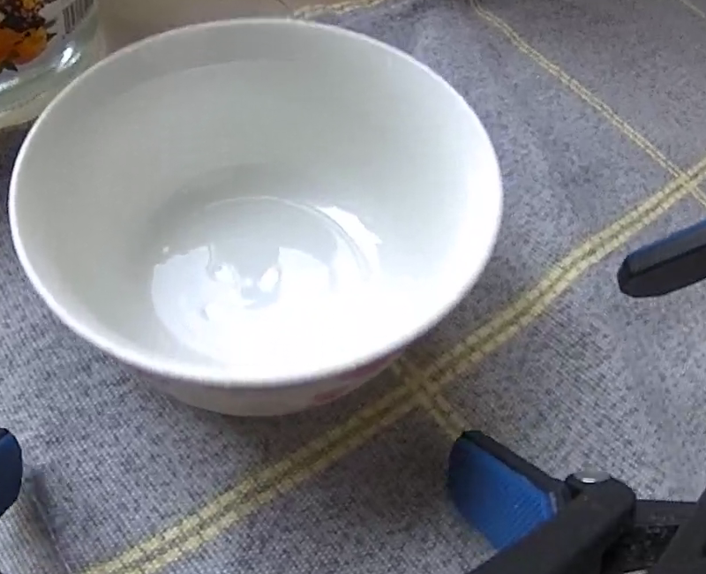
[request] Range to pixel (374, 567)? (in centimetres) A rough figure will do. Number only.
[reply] 14
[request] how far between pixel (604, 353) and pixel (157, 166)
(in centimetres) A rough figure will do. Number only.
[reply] 14
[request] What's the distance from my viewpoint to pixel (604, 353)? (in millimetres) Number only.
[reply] 183
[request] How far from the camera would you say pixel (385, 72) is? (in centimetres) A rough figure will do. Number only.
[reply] 17
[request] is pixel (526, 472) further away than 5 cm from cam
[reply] Yes
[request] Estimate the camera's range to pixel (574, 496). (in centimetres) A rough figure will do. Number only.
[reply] 10
